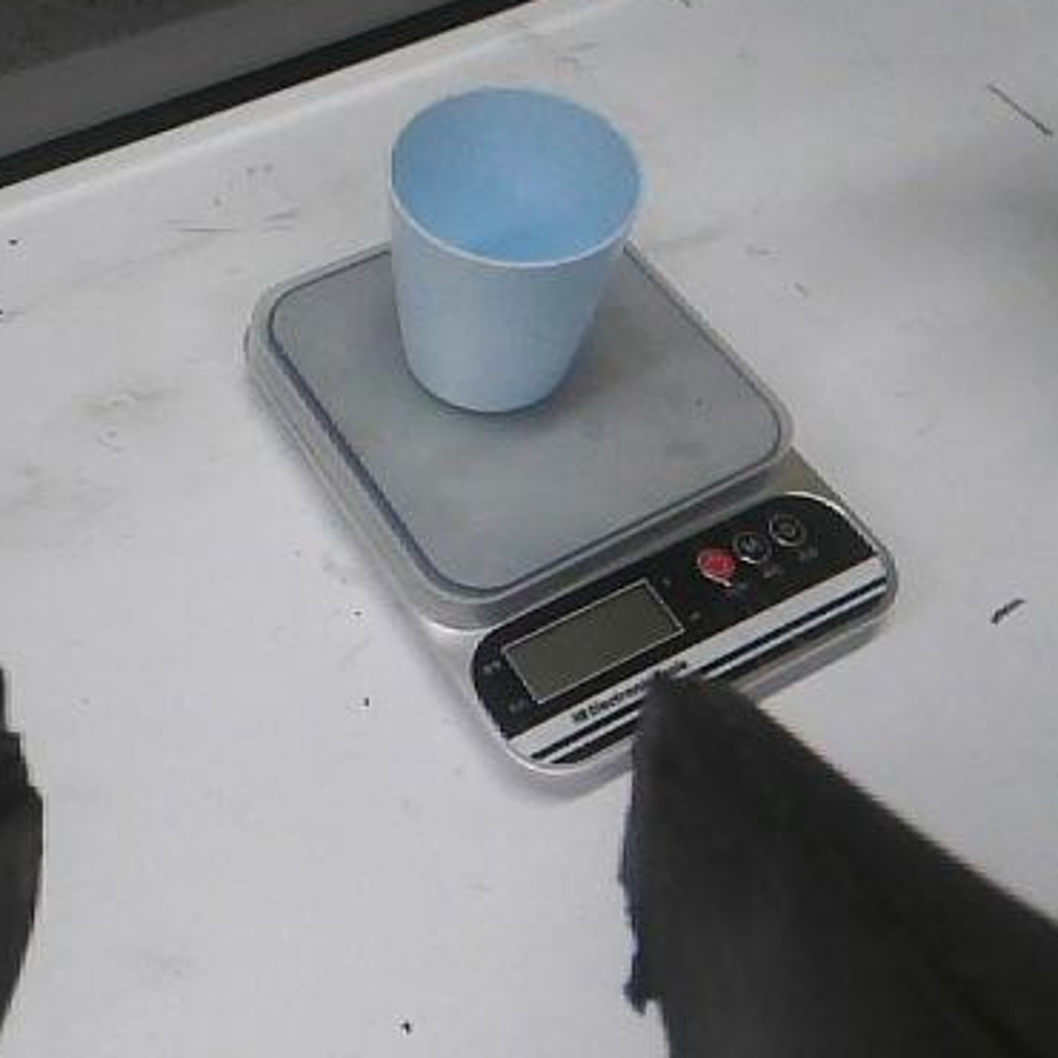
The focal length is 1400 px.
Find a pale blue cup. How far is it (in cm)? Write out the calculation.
Pixel: (513, 181)
Endpoints: (514, 90), (514, 407)
Span in the image = 407 - 90 = 317 px
Actual span: about 9.8 cm
Depth = focal length * actual span / span in the image = 1400 * 9.8 / 317 = 43.3 cm
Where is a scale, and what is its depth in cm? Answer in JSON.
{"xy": [590, 541], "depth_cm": 43.3}
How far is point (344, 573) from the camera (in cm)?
46.5
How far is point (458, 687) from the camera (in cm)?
42.1
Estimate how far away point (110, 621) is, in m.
0.453
